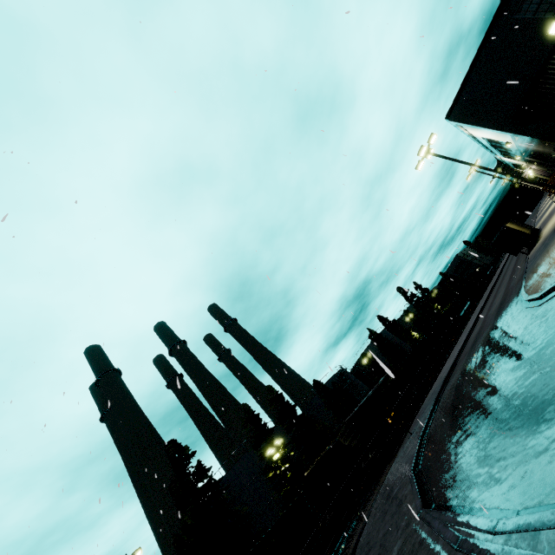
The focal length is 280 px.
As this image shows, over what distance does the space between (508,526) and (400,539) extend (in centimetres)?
680

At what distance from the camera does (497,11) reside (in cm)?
1223

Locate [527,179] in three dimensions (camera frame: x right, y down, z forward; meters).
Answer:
(14.96, -5.83, 16.59)

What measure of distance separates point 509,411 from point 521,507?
455 cm

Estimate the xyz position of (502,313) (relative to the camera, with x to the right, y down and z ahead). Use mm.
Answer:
(18677, 2987, 23031)

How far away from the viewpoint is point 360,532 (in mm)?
18812

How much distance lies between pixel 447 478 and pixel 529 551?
7576 mm

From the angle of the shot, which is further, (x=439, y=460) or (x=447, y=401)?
(x=447, y=401)

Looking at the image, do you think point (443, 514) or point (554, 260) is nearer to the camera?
point (443, 514)

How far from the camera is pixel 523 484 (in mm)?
5984

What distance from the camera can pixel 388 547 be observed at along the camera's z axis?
1048cm

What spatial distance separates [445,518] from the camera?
757 centimetres

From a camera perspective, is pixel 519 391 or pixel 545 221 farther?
pixel 545 221

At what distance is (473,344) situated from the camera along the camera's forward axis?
27281 millimetres

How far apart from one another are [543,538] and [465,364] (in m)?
23.4

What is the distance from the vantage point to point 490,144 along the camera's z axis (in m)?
21.9

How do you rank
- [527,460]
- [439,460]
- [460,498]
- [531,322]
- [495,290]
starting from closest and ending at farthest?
1. [527,460]
2. [460,498]
3. [439,460]
4. [531,322]
5. [495,290]

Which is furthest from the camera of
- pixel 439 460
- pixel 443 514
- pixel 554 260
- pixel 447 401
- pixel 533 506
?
pixel 447 401

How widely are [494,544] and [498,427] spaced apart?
5.36 m

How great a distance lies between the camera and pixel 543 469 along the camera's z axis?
224 inches

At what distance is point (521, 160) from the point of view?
2802 cm

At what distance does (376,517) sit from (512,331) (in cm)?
1315

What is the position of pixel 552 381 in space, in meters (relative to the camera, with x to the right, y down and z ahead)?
(7.67, 2.91, 7.73)
